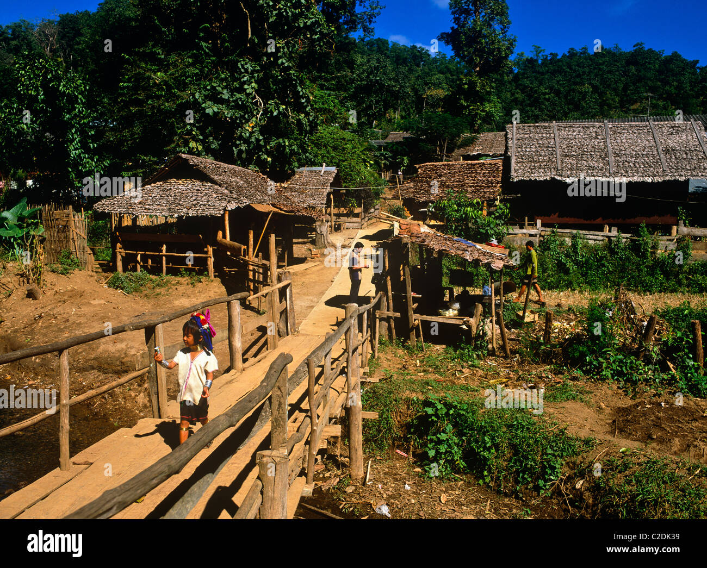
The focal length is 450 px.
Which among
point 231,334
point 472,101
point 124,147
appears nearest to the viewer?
point 231,334

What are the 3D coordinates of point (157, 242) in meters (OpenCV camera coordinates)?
(-8.15, -1.72, 18.78)

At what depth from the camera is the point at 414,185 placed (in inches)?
977

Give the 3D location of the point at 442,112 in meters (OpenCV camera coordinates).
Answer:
(8.22, -15.83, 41.78)

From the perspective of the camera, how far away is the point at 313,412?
16.0 feet

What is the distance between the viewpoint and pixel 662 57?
70.8 meters

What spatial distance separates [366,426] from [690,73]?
2991 inches

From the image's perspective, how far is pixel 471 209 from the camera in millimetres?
18078

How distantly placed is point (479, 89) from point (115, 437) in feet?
148

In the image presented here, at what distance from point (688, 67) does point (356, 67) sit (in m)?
49.7

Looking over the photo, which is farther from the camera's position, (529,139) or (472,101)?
(472,101)

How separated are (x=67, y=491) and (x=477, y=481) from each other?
227 inches

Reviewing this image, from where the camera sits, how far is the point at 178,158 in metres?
18.9

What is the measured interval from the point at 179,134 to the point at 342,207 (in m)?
12.2

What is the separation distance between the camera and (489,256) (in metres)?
10.6

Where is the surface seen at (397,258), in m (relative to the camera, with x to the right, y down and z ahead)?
(1.17, -0.68, 11.95)

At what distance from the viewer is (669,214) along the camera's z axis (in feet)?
65.7

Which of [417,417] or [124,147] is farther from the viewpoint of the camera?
[124,147]

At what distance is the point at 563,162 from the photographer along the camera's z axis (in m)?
20.9

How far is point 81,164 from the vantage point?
24.4 m

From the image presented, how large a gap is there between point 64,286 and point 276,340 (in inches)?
455

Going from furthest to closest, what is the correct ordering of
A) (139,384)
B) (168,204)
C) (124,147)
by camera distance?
(124,147) > (168,204) > (139,384)

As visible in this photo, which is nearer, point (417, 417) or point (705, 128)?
point (417, 417)
